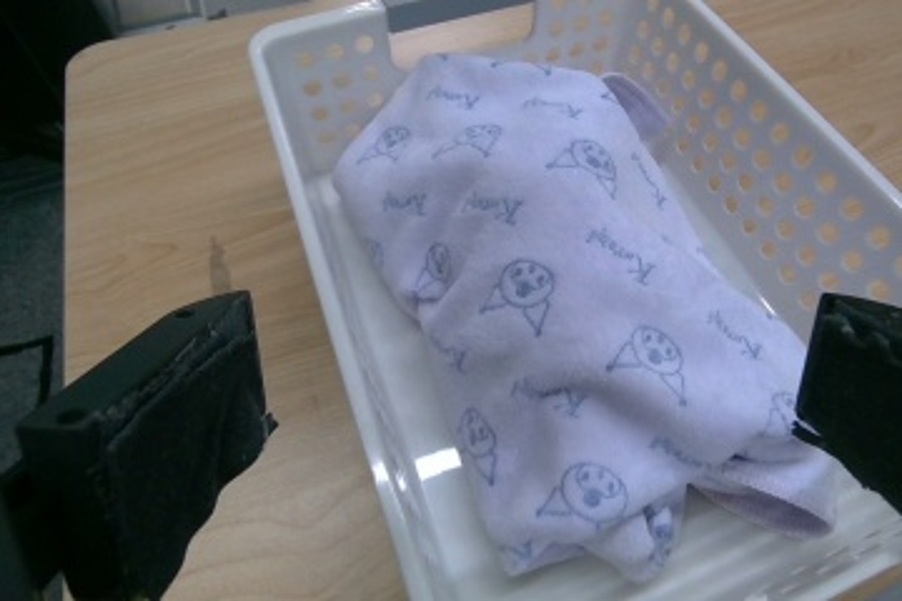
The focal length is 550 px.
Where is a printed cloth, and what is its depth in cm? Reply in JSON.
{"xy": [615, 369], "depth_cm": 17.9}
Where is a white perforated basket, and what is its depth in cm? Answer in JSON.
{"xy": [810, 229], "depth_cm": 23.9}
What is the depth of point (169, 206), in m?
0.30
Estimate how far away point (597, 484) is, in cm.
17.8
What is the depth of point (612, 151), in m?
0.22
